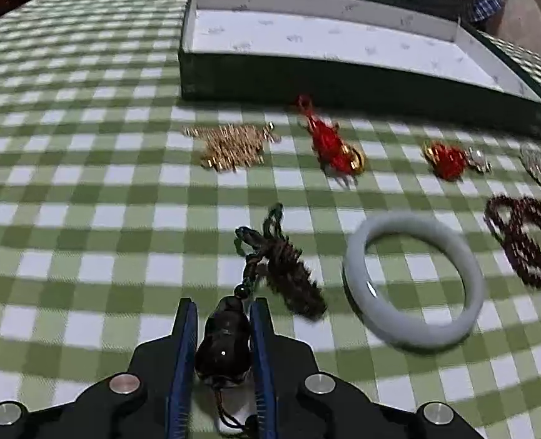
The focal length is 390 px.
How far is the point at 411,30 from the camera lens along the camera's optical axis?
0.406 meters

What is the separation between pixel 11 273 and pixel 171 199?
3.19 inches

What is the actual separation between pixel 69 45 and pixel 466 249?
342mm

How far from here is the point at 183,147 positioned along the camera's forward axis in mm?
204

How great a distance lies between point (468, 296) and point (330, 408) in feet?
0.388

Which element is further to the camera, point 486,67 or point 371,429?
point 486,67

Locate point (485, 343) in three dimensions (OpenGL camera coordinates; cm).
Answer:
(9.6, -5.4, -14.5)

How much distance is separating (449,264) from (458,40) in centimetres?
37.2

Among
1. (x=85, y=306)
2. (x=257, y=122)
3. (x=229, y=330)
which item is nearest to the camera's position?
(x=229, y=330)

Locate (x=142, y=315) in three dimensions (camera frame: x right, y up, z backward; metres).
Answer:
(-0.047, -0.036, -0.135)

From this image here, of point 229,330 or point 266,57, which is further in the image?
point 266,57

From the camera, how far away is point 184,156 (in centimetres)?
19.9

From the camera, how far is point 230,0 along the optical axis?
36.5cm

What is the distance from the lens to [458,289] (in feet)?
0.536

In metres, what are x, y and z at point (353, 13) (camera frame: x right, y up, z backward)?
(0.100, 0.232, -0.388)

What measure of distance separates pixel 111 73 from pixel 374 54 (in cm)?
23.7

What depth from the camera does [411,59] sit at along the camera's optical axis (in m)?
0.344

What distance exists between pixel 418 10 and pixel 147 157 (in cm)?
38.5

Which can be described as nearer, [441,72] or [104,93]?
[104,93]

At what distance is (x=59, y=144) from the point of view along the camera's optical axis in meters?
0.193

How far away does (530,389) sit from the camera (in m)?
0.131

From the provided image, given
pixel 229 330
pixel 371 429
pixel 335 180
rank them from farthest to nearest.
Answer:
pixel 335 180 > pixel 229 330 > pixel 371 429

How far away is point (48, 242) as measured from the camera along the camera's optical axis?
0.489 feet
